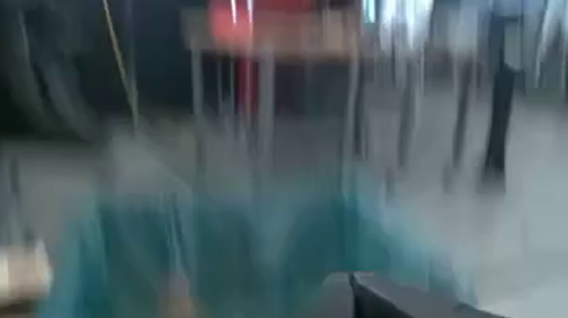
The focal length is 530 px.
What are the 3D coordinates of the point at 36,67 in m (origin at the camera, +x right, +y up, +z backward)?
(-0.156, 0.057, -0.341)

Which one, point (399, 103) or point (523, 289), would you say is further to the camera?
point (399, 103)

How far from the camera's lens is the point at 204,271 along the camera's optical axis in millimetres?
383

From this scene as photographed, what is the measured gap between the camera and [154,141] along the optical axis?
403.0 centimetres

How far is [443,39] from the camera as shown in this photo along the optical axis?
3.781 meters

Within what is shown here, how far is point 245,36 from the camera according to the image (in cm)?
388.8

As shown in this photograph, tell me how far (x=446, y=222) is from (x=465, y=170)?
1.111 meters

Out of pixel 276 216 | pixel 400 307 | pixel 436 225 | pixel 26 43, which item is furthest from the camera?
pixel 436 225

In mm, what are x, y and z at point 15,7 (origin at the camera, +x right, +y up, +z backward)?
(-164, 92, -334)

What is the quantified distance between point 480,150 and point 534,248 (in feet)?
4.526

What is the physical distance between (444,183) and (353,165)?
26.25 inches

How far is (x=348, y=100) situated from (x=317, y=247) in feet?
11.238

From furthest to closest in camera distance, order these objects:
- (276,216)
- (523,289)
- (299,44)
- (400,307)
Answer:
1. (299,44)
2. (523,289)
3. (276,216)
4. (400,307)

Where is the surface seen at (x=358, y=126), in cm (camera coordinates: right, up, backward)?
(53.6, 22.9, -382.3)

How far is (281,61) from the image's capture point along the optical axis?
368.5 cm

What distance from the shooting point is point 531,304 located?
2.126 meters

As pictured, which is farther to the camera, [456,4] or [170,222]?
[456,4]

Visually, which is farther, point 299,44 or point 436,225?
point 299,44

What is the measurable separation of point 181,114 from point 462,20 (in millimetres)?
2144

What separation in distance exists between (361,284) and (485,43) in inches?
159.30

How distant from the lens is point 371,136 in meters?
3.844

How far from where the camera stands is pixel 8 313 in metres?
0.602

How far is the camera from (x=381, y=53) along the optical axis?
371.9 centimetres
